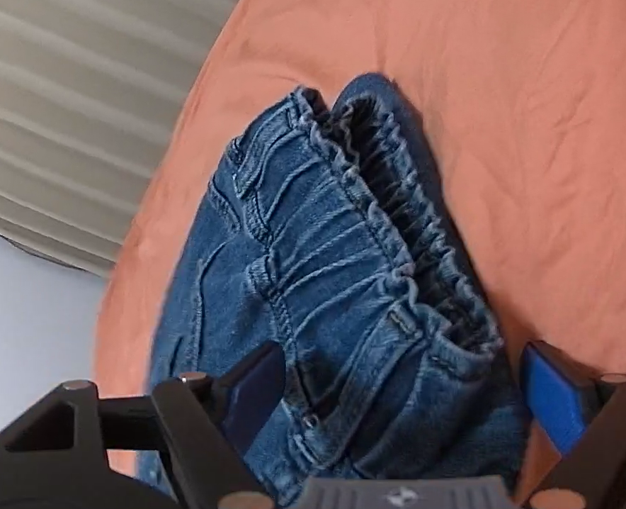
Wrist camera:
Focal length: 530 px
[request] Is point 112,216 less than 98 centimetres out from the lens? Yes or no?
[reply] No
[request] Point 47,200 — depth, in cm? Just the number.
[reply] 145.9
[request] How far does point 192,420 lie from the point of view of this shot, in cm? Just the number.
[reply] 8.1
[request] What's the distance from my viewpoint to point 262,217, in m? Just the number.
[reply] 0.192
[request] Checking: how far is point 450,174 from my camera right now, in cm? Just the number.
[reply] 17.5
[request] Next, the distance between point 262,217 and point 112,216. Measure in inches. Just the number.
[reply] 58.1
